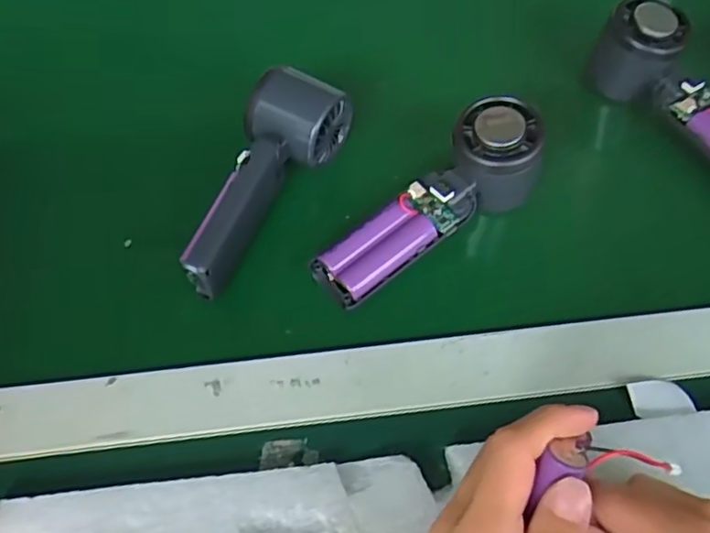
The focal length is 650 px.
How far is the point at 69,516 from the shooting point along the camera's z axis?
0.31m

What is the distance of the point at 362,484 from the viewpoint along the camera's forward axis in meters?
0.32

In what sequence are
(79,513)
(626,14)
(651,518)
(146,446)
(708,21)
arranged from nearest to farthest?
(651,518) < (79,513) < (146,446) < (626,14) < (708,21)

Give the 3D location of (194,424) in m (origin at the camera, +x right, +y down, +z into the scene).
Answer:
(-0.087, 0.085, 0.351)

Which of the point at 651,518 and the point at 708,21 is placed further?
the point at 708,21

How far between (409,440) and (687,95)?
0.990 feet

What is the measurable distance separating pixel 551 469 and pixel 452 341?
128 millimetres

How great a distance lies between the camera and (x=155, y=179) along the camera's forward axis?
69.7cm

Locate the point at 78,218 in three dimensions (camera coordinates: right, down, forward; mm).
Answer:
(-293, -51, 688)

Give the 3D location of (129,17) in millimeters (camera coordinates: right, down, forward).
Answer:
(-233, -257, 671)

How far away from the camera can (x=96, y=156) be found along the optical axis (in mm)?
688

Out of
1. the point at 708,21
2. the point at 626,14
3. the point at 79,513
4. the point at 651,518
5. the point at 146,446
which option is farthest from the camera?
the point at 708,21

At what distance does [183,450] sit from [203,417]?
2.0 centimetres

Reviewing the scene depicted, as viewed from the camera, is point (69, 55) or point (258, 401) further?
point (69, 55)

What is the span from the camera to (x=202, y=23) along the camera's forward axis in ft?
2.24

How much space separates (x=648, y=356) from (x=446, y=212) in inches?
11.56

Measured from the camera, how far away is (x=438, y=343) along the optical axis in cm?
36.8

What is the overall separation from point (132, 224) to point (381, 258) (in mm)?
401

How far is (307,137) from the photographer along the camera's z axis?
41.2cm

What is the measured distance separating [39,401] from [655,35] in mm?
447

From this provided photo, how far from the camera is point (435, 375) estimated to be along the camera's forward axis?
0.36 meters

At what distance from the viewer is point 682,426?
13.01 inches

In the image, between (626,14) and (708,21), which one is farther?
(708,21)
